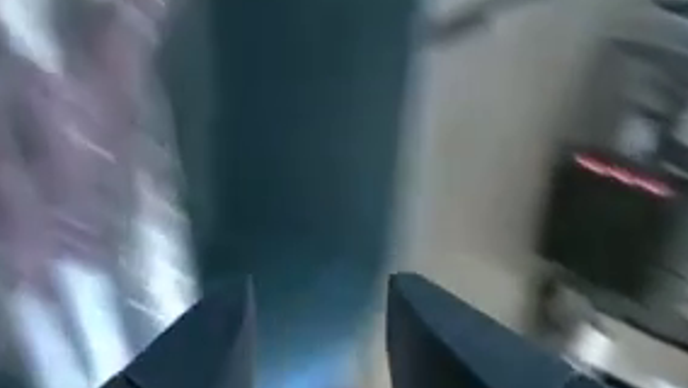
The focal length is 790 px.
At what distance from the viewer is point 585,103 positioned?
3.40 meters

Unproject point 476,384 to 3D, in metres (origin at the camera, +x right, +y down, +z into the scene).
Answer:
(0.012, 0.018, 0.077)

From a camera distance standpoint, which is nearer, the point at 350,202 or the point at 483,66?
the point at 350,202

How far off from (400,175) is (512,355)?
0.558 feet

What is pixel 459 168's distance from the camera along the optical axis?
262.5 centimetres

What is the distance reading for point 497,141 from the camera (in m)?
2.81

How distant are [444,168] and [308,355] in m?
2.31

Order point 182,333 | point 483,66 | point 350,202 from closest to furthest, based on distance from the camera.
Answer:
point 182,333 < point 350,202 < point 483,66

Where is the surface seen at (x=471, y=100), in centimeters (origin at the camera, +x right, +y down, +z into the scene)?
(39.1, -29.6, 252.0)

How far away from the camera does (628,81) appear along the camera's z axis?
3455mm

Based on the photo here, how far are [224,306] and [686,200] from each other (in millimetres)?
3397

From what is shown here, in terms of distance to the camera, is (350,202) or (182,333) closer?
(182,333)

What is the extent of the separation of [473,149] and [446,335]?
8.607ft

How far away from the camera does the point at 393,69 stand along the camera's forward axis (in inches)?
9.20

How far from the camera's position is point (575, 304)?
402.7 centimetres

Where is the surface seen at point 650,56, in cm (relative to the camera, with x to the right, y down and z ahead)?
(125.3, -57.0, 337.6)

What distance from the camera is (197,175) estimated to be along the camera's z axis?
0.27 metres

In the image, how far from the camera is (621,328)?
4267mm

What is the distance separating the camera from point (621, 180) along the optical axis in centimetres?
330.8

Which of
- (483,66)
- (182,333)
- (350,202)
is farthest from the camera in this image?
(483,66)

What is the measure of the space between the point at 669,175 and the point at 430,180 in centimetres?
132.6

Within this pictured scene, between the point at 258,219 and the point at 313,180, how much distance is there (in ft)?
0.09
